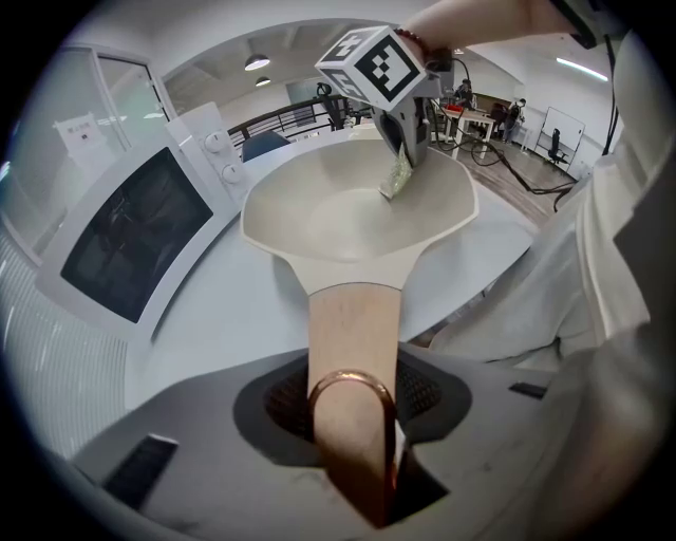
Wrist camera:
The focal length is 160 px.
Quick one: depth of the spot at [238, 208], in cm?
Approximately 31.4 cm
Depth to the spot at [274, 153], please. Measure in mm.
Approximately 648 mm
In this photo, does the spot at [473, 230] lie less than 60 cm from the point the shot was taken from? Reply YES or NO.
YES
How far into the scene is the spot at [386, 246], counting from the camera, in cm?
Approximately 21.9 cm
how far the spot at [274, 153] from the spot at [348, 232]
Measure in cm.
Approximately 73.9 cm
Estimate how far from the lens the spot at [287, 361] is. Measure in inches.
Approximately 3.1 in
